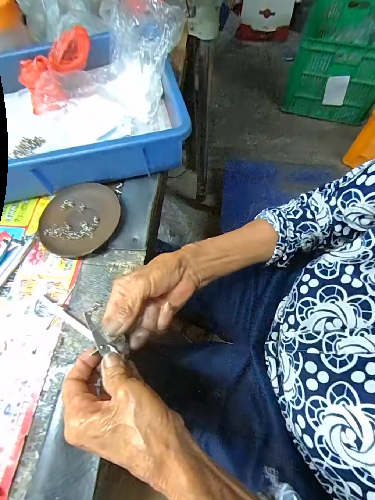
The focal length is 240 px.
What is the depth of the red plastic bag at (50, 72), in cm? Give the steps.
Edge pixels: (20, 83), (89, 37)
Physical span ≈ 14.2 cm
Span in pixels = √((89 − 20)² + (83 − 37)²) = 83 px
Depth = focal length × physical span ÷ span in pixels = 240 × 14.2 ÷ 83 = 41.1 cm
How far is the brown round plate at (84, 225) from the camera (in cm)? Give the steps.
Edge pixels: (39, 220), (119, 220)
Physical span ≈ 11.4 cm
Span in pixels = 119 − 39 = 80 px
Depth = focal length × physical span ÷ span in pixels = 240 × 11.4 ÷ 80 = 34.2 cm
